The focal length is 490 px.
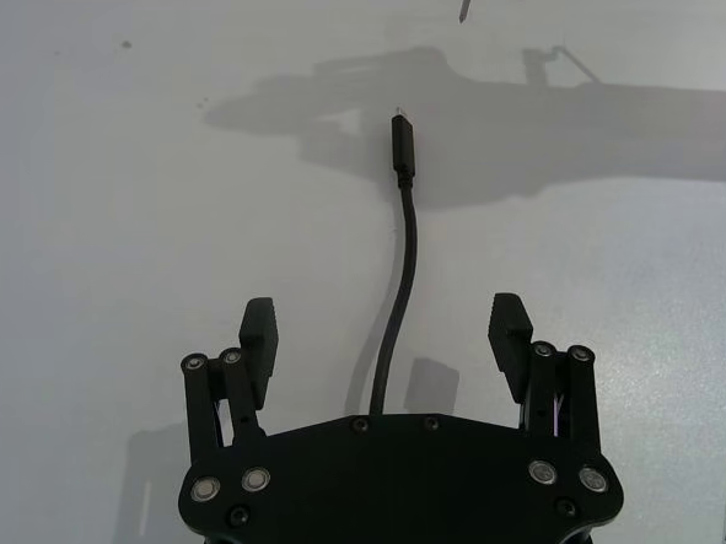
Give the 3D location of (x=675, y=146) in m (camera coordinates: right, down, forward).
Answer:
(0.161, -0.065, 0.247)

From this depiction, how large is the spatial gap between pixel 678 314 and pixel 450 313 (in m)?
0.10

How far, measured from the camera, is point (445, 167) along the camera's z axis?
24.9 cm

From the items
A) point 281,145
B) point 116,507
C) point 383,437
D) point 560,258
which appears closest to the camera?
point 383,437

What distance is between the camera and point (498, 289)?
0.22 meters

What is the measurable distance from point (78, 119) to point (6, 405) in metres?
0.17

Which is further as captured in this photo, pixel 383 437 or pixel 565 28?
pixel 565 28

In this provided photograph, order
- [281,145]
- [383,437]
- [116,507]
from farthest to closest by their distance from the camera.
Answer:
1. [281,145]
2. [116,507]
3. [383,437]

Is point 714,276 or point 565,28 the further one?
point 565,28

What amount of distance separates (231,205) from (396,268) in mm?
91

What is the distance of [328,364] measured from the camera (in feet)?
0.68

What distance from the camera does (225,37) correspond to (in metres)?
0.32

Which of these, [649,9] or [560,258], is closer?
[560,258]

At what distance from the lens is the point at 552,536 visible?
0.09 meters

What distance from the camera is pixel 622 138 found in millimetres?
252

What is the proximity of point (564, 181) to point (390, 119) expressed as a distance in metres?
0.10

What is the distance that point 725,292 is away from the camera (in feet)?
0.69

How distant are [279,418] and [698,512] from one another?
0.16 metres

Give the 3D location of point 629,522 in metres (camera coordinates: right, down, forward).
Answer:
(0.096, 0.090, 0.169)

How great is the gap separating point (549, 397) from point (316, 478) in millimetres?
74

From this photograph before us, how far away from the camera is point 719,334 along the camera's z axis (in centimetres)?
20.1

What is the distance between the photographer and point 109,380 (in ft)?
0.69

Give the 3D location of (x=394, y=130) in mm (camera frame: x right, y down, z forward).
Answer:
(17, -74, 254)
